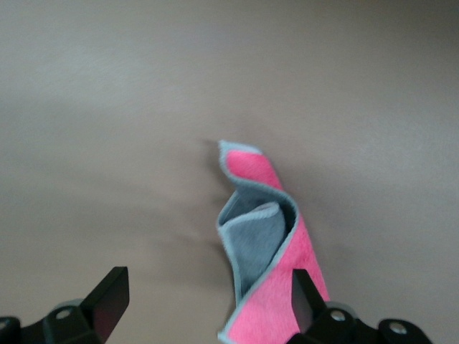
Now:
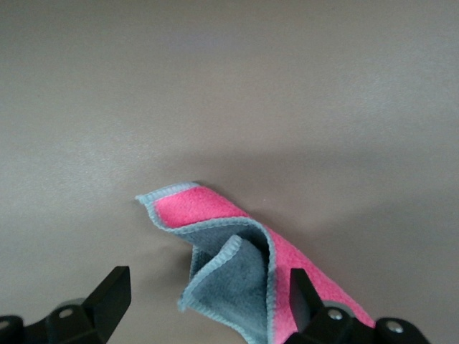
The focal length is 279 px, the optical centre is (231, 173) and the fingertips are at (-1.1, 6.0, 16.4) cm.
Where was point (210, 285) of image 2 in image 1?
[243, 228]
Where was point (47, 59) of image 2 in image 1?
out of view
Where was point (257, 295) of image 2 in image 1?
[271, 249]
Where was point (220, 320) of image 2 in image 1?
[230, 256]
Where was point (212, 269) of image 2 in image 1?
[252, 218]
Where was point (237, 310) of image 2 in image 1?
[251, 253]
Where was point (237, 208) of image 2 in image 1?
[281, 184]
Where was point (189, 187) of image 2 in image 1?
[257, 153]
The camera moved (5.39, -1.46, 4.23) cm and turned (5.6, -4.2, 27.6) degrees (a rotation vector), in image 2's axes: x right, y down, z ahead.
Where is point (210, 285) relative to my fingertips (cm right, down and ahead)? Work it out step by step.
Match in image 1: (243, 228)
Lens distortion: small
Corrected for the turn = (243, 228) rotated by (-5.6, 4.2, -27.6) degrees = (295, 239)
Shift in x = 295 - 210 = 85 px
Pixels from centre = 295 - 231 = 64 px
Depth = (focal length * move right - pixels from centre * move ahead) / shift = (279 * 5.39 - 64 * 4.23) / 85 = (1503.81 - 270.72) / 85 = 1233.09 / 85 = 14.5 cm
Right of the camera = (x - centre x) * depth / focal length = (210 - 231) * 14.5 / 279 = -1.1 cm
Down from the camera = (y - centre y) * depth / focal length = (285 - 173) * 14.5 / 279 = 5.8 cm
From the fingertips = (right, down, depth) - fingertips = (-1.1, 5.8, 14.5) - (-1.1, 6.0, 16.4) = (0.0, -0.2, -1.9) cm
Is that point where the fingertips would close? yes
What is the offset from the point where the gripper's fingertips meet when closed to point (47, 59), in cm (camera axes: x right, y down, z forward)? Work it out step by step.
Match in image 1: out of view, so can't triangulate
Depth by eye ~ 17.6 cm
Right of the camera ~ -11.8 cm
Down from the camera ~ -7.3 cm
From the fingertips = (right, down, depth) - fingertips = (-11.8, -7.3, 17.6) - (-1.1, 6.0, 16.4) = (-10.7, -13.3, 1.2) cm
Is that point where the fingertips would close? no
